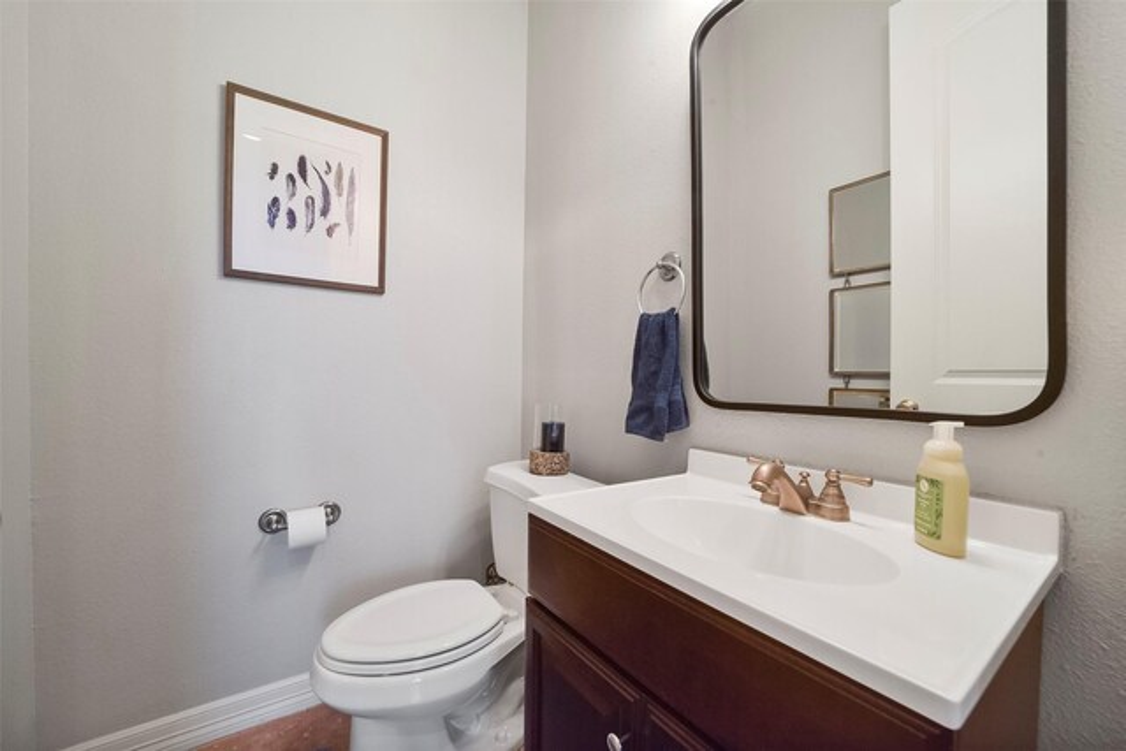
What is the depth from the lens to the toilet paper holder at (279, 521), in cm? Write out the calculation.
Opposite edges: (257, 523), (341, 512)
Physical span across the line of sight ≈ 24.7 cm
Span in the image = √((341 − 257)² + (523 − 512)²) = 85 px
Focal length ≈ 430 px
Distance from the camera = focal length × physical span ÷ span in the image = 430 × 24.7 ÷ 85 = 125.0 cm
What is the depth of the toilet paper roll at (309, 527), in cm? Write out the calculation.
Opposite edges: (307, 507), (307, 547)
Physical span across the line of sight ≈ 11.3 cm
Span in the image = 547 − 507 = 40 px
Distance from the camera = focal length × physical span ÷ span in the image = 430 × 11.3 ÷ 40 = 121.5 cm
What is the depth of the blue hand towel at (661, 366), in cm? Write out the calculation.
Opposite edges: (657, 311), (657, 441)
Physical span across the line of sight ≈ 32.3 cm
Span in the image = 441 − 311 = 130 px
Distance from the camera = focal length × physical span ÷ span in the image = 430 × 32.3 ÷ 130 = 106.8 cm
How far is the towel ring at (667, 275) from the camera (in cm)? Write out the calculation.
Opposite edges: (674, 252), (675, 310)
Physical span across the line of sight ≈ 15.3 cm
Span in the image = √((675 − 674)² + (310 − 252)²) = 58 px
Distance from the camera = focal length × physical span ÷ span in the image = 430 × 15.3 ÷ 58 = 113.4 cm
